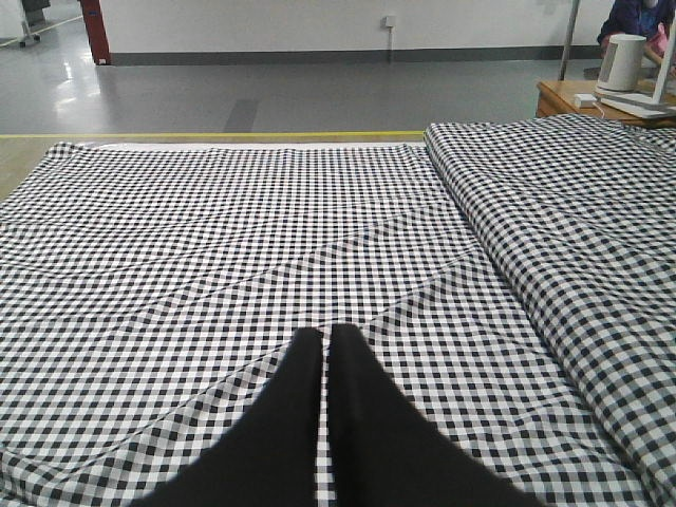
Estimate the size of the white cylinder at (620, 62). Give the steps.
True size ~ 18.9 cm
Edges: (615, 90), (627, 34)
Size in pixels = sqrt((627 - 615)**2 + (90 - 34)**2) = 57 px
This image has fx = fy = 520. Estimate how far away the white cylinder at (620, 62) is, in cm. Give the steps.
Depth = focal length * true size / size in pixels = 520 * 18.9 / 57 = 172.4 cm
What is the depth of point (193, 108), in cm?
371.9
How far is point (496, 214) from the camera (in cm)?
95.7
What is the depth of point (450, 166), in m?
1.190
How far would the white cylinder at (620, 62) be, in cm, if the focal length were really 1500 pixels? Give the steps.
Depth = focal length * true size / size in pixels = 1500 * 18.9 / 57 = 497.4 cm
